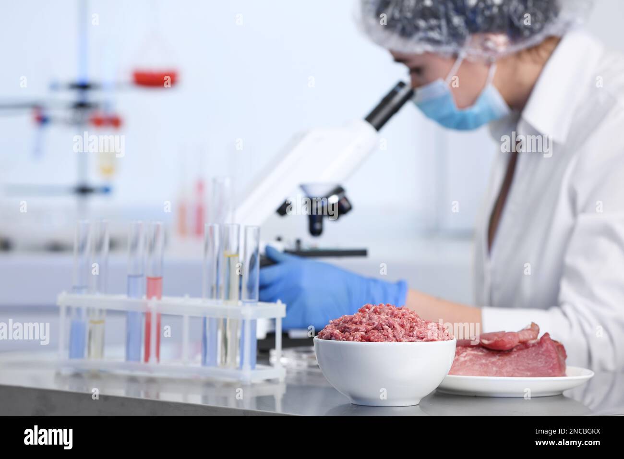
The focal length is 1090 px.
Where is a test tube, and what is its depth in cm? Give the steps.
Location: (250, 293)
Endpoints: (249, 367), (253, 226)
Apparent span = √((253 − 249)² + (367 − 226)²) = 141 px
Actual span ≈ 14.7 cm
Depth = focal length × actual span / apparent span = 1090 × 14.7 / 141 = 113.6 cm
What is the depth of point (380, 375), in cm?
97.6
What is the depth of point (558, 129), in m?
1.603
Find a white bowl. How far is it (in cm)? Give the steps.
Location: (385, 369)
Endpoints: (321, 369), (450, 369)
Apparent span = 450 − 321 = 129 px
Actual span ≈ 11.5 cm
Depth = focal length × actual span / apparent span = 1090 × 11.5 / 129 = 97.2 cm
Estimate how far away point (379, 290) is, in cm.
141.8
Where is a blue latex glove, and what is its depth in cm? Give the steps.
Location: (320, 290)
Endpoints: (261, 283), (404, 298)
Apparent span = √((404 − 261)² + (298 − 283)²) = 144 px
Actual span ≈ 18.4 cm
Depth = focal length × actual span / apparent span = 1090 × 18.4 / 144 = 139.3 cm
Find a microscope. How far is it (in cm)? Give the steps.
Location: (318, 171)
Endpoints: (243, 223), (409, 86)
Apparent span = √((409 − 243)² + (223 − 86)²) = 215 px
Actual span ≈ 26.9 cm
Depth = focal length × actual span / apparent span = 1090 × 26.9 / 215 = 136.4 cm
